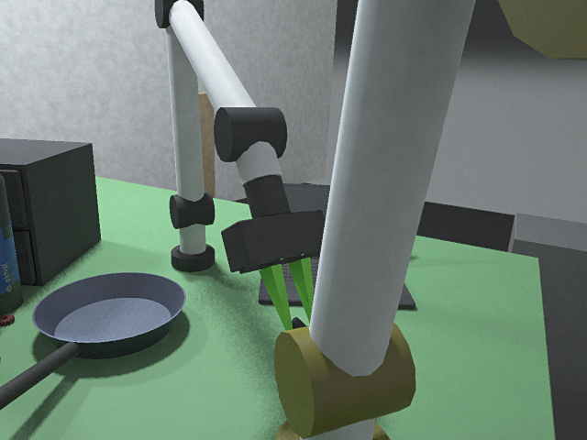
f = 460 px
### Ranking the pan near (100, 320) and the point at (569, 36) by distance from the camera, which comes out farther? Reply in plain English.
In this photo, of the pan near (100, 320) and the point at (569, 36), the more distant one is the pan near (100, 320).

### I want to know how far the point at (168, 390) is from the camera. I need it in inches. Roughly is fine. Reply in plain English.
Measured from the camera, the point at (168, 390) is 25 inches away.

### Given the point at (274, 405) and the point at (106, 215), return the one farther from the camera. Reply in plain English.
Checking the point at (274, 405) against the point at (106, 215), the farther from the camera turns out to be the point at (106, 215).

